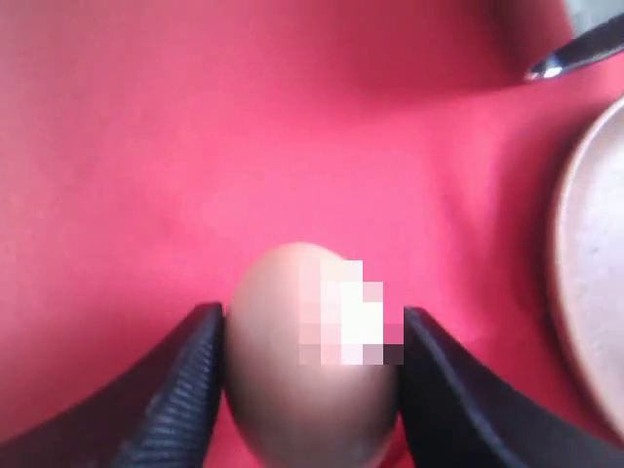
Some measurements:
The Euclidean distance from the egg near <293, 391> to the spot at <339, 313> measures 0.7 in.
The range from the camera to the egg near <293, 391> is 3.7 in.
The camera sees the spot at <274, 95> at a depth of 6.4 in.
The depth of the spot at <355, 189> is 6.5 in.
